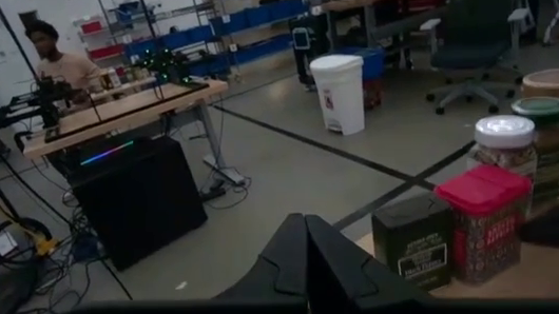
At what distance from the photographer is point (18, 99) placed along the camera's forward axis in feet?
7.000

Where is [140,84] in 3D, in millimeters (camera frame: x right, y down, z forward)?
(-892, -463, 2210)

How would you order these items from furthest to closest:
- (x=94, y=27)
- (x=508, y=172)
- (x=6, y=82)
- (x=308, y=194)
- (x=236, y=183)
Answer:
(x=94, y=27) → (x=6, y=82) → (x=236, y=183) → (x=308, y=194) → (x=508, y=172)

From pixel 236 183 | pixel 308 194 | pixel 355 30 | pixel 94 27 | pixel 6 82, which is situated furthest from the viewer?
pixel 94 27

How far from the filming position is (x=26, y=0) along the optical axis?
174.25 inches

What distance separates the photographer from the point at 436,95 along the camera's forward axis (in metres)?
3.175

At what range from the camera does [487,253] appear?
0.890 ft

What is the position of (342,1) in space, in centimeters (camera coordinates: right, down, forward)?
(61.6, -152.6, 341.6)

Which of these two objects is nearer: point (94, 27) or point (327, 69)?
point (327, 69)

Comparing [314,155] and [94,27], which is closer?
[314,155]

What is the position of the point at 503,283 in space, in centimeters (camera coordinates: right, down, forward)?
(18.5, 10.5, 27.5)

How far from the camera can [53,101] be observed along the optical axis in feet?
6.935

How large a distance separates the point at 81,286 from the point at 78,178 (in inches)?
23.17

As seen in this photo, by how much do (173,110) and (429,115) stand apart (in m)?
2.083

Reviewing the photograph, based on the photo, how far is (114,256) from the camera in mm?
1816

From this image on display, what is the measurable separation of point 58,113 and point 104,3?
3537 millimetres

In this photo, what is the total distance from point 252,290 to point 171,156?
1935mm

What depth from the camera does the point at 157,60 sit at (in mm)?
2374

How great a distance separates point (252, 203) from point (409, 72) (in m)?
2.853

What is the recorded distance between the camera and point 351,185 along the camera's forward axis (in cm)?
219.6

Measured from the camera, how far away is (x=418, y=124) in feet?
9.176

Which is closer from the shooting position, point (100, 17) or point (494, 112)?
point (494, 112)

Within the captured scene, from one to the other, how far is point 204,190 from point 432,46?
2240 millimetres
